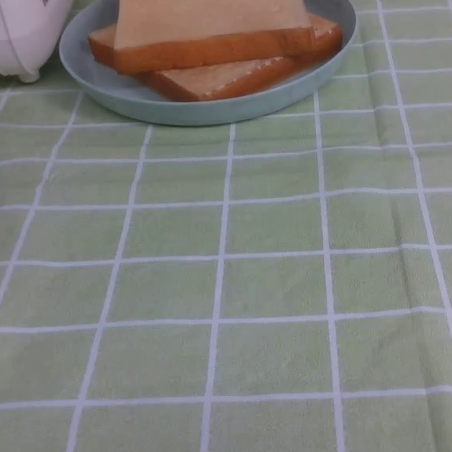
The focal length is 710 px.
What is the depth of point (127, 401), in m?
0.270
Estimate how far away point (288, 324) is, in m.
0.293
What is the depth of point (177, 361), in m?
0.282
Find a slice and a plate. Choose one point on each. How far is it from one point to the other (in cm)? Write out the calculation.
Slice: pixel (212, 12), depth ≈ 44.1 cm
Plate: pixel (113, 89), depth ≈ 43.7 cm
Difference in the image plane ≈ 7.7 cm
Depth difference = 44.1 - 43.7 = 0.4 cm
Straight-line distance = √(difference in the image plane² + depth difference²) = √(7.7² + 0.4²) = 7.7 cm
